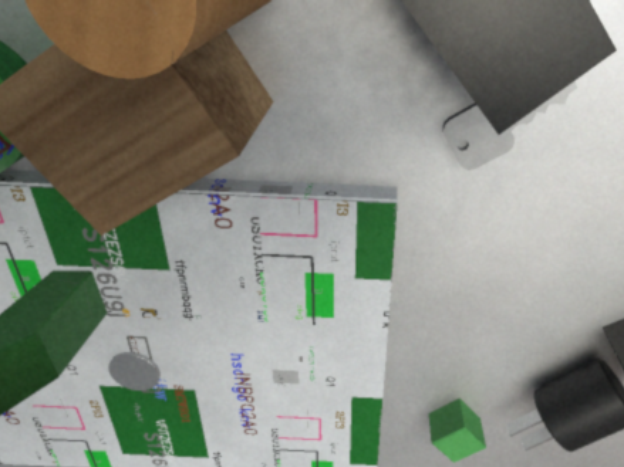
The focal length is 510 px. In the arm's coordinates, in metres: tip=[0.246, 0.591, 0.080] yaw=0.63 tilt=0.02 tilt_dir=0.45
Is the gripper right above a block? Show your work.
Block: at (130, 127)
Where the gripper would land: (387, 129)
Gap right in the picture ≈ -0.063 m
Gap up in the picture ≈ 0.017 m
Picture right, in the arm's axes = (cos(yaw), sin(yaw)) = (cos(0.63), sin(0.63)) = (0.808, 0.589)
Picture up, in the arm's axes = (-sin(yaw), cos(yaw)) = (-0.589, 0.808)
Move = gap right · picture right + gap up · picture up = -0.063 · (0.808, 0.589) + 0.017 · (-0.589, 0.808) = (-0.061, -0.023) m
New position = tip + move = (0.246, 0.591) + (-0.061, -0.023) = (0.185, 0.568) m
Distance to move = √((-0.061)² + (-0.023)²) = 0.065 m
Lined up (within 0.02 m)? 0.065 ≥ 0.02, so no
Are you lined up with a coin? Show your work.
Coin: at (134, 371)
Where the gripper would land: (387, 129)
Gap right in the picture ≈ -0.107 m
Gap up in the picture ≈ -0.100 m
Picture right, in the arm's axes = (cos(yaw), sin(yaw)) = (cos(0.63), sin(0.63)) = (0.808, 0.589)
Picture up, in the arm's axes = (-sin(yaw), cos(yaw)) = (-0.589, 0.808)
Move = gap right · picture right + gap up · picture up = -0.107 · (0.808, 0.589) + (-0.100) · (-0.589, 0.808) = (-0.028, -0.144) m
New position = tip + move = (0.246, 0.591) + (-0.028, -0.144) = (0.218, 0.447) m
Distance to move = √((-0.028)² + (-0.144)²) = 0.147 m
Lined up (within 0.02 m)? 0.147 ≥ 0.02, so no
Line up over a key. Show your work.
Key: at (483, 135)
Where the gripper would land: (387, 129)
Gap right in the picture ≈ 0.032 m
Gap up in the picture ≈ -0.002 m
Picture right, in the arm's axes = (cos(yaw), sin(yaw)) = (cos(0.63), sin(0.63)) = (0.808, 0.589)
Picture up, in the arm's axes = (-sin(yaw), cos(yaw)) = (-0.589, 0.808)
Move = gap right · picture right + gap up · picture up = 0.032 · (0.808, 0.589) + (-0.002) · (-0.589, 0.808) = (0.027, 0.017) m
New position = tip + move = (0.246, 0.591) + (0.027, 0.017) = (0.273, 0.608) m
Distance to move = √(0.027² + 0.017²) = 0.032 m
Lined up before the move (within 0.02 m)? 0.032 ≥ 0.02, so no
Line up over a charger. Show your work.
Charger: at (579, 409)
Where the gripper would land: (387, 129)
Gap right in the picture ≈ 0.078 m
Gap up in the picture ≈ -0.112 m
Picture right, in the arm's axes = (cos(yaw), sin(yaw)) = (cos(0.63), sin(0.63)) = (0.808, 0.589)
Picture up, in the arm's axes = (-sin(yaw), cos(yaw)) = (-0.589, 0.808)
Move = gap right · picture right + gap up · picture up = 0.078 · (0.808, 0.589) + (-0.112) · (-0.589, 0.808) = (0.129, -0.045) m
New position = tip + move = (0.246, 0.591) + (0.129, -0.045) = (0.375, 0.546) m
Distance to move = √(0.129² + (-0.045)²) = 0.137 m
Lined up before the move (within 0.02 m)? 0.137 ≥ 0.02, so no
